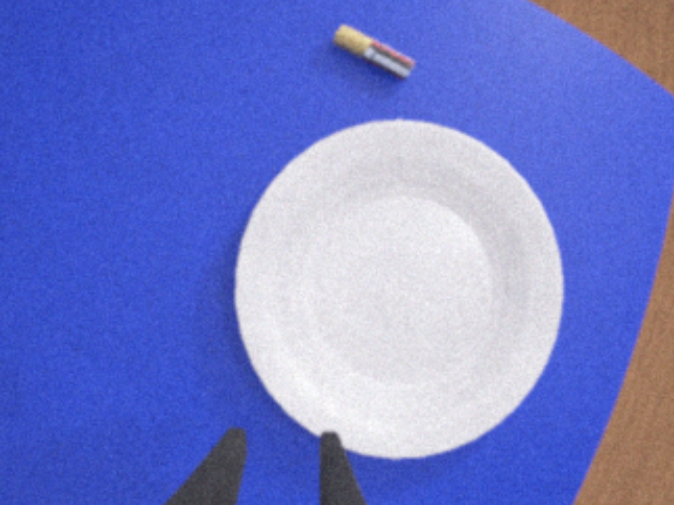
- What's the z-distance of the plate at <399, 289> from the camera?
- approx. 28.0 centimeters
- What's the z-distance of the battery at <374, 53> from the camera?
- approx. 27.8 centimeters
- What's the z-distance of point <151, 163> from the camera?
- approx. 27.2 centimeters
